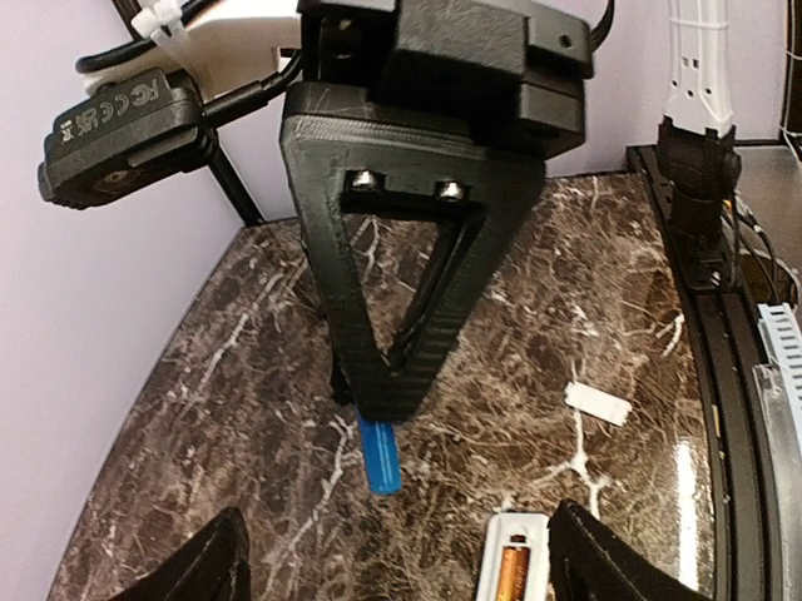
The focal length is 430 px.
[request] Can you tell how far the blue battery @ (380, 450) is from the camera?
[reply] Roughly 11.6cm.
[request] Gripper-to-blue battery @ (380, 450) alignment offset, please.
[reply] Left 0.5cm and up 0.2cm.
